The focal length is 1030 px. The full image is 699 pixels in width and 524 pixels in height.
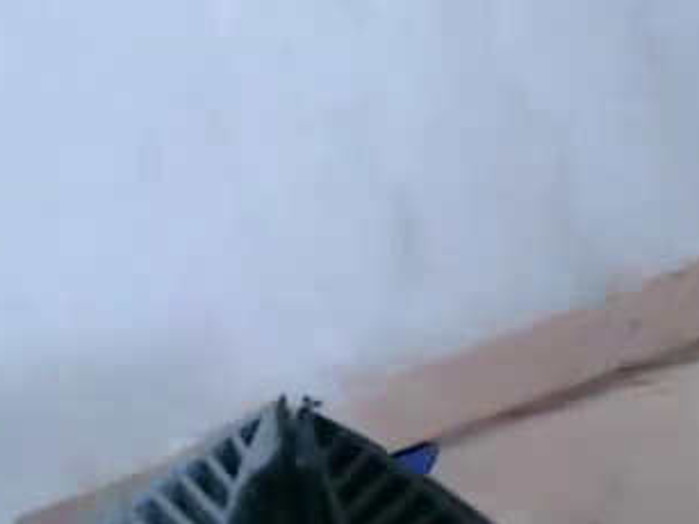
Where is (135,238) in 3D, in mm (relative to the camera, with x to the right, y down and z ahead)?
(-31, -3, 150)

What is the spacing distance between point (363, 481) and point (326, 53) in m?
0.069

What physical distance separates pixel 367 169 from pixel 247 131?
0.062ft

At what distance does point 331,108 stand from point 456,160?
0.020 meters

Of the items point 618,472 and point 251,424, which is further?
point 618,472

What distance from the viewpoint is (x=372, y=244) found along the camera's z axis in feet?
0.492

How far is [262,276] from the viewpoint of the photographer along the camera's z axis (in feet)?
0.490

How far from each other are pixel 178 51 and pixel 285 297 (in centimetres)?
4.0

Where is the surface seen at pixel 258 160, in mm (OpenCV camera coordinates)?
(-13, -15, 151)

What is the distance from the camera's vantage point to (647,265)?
0.150 meters

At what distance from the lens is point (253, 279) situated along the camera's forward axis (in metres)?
0.149

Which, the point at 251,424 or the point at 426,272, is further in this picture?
the point at 426,272

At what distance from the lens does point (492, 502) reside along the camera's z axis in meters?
0.144

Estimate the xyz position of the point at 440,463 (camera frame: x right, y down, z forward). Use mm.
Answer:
(13, 28, 145)

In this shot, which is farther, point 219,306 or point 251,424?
point 219,306

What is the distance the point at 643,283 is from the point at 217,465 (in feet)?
0.212

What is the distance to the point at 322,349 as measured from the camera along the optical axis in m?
0.148

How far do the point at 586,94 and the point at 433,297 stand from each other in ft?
0.124

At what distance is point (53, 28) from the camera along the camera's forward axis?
15.4 cm

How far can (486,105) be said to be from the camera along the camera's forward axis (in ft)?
0.500

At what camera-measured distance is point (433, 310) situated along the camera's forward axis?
0.488 feet
